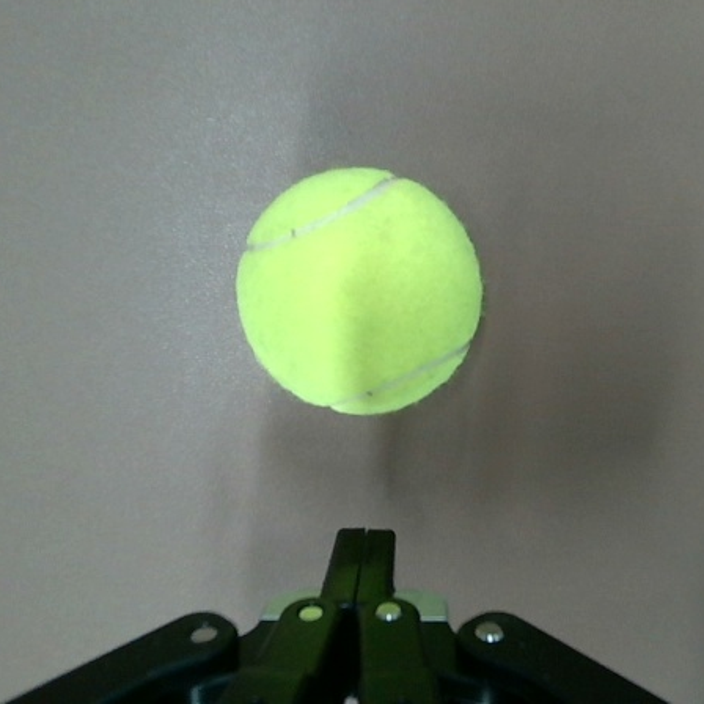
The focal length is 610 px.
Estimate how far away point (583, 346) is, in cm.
20.2
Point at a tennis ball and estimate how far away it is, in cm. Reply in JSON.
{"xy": [360, 275], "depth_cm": 16.2}
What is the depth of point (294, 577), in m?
0.204
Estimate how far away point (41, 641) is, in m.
0.202
